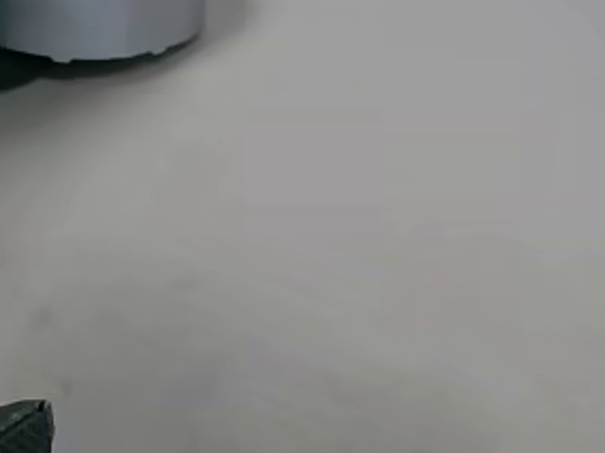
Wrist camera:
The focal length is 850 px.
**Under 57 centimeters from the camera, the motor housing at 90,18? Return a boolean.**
True

